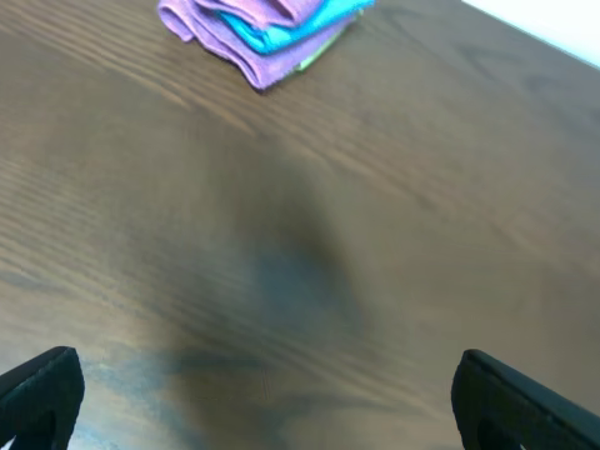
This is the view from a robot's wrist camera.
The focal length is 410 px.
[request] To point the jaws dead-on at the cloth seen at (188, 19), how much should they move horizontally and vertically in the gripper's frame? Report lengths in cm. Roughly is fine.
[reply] It's 7 cm to the left and 8 cm up in the gripper's frame.
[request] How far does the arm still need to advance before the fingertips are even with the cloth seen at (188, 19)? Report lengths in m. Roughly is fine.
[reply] I'd say 0.33 m.
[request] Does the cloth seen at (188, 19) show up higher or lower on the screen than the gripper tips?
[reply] The cloth seen at (188, 19) is higher in the image.
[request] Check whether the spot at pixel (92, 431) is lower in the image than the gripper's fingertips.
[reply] Yes.
